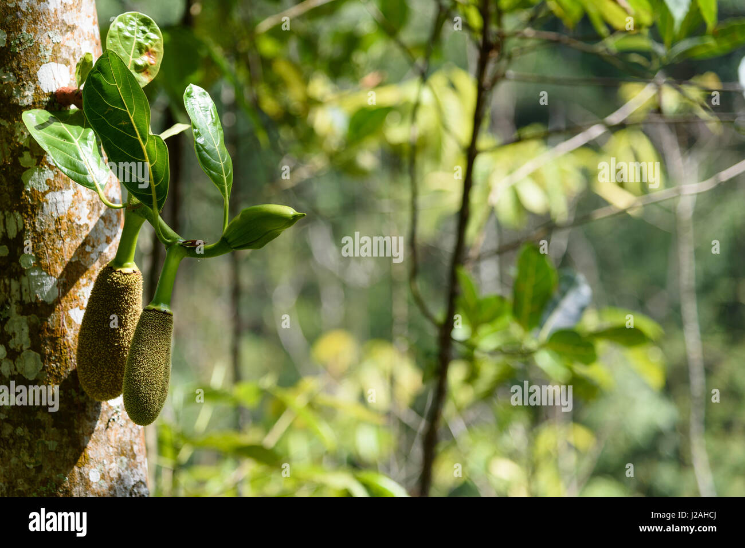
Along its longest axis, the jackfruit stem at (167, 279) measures 1.9 in.
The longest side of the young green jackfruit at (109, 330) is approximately 3.9 in.
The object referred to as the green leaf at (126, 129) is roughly 4.6 in long.
